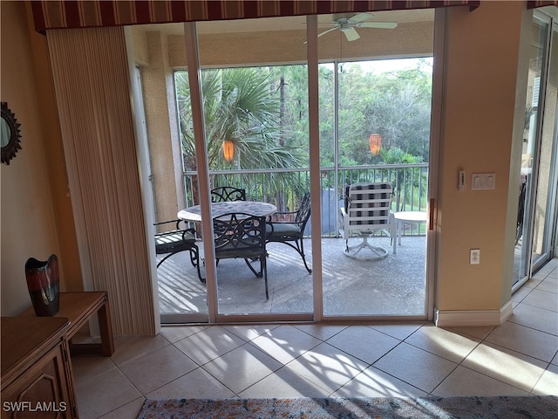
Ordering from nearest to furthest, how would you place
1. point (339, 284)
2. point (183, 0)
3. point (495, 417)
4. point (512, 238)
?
point (495, 417) → point (183, 0) → point (512, 238) → point (339, 284)

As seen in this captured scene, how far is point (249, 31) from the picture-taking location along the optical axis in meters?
2.71

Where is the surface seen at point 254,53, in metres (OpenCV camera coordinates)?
(-0.19, -1.18, 2.73)

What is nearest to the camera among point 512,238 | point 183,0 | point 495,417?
point 495,417

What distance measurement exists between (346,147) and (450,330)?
5.11ft

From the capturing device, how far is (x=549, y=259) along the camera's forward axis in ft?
12.3

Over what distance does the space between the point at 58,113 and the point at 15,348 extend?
5.04 feet

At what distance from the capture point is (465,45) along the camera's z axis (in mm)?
2270

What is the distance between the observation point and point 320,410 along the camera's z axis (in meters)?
1.84

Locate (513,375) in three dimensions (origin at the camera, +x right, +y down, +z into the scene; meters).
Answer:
(1.34, 0.95, 2.06)

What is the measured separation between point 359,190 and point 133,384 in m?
2.48

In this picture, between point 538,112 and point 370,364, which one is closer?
point 370,364

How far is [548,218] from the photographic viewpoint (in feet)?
11.7

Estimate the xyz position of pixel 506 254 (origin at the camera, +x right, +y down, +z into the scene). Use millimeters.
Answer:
(1640, 323, 2590)

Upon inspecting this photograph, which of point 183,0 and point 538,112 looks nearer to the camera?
point 183,0

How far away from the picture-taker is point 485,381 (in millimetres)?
2018

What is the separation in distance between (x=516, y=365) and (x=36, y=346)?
2530mm

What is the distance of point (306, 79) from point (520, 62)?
1.37 metres

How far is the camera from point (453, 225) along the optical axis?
2.49 meters

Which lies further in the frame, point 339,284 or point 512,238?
point 339,284

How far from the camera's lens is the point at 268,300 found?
2.97 meters

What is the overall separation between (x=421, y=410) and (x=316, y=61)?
2159 millimetres

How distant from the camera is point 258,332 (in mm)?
2639
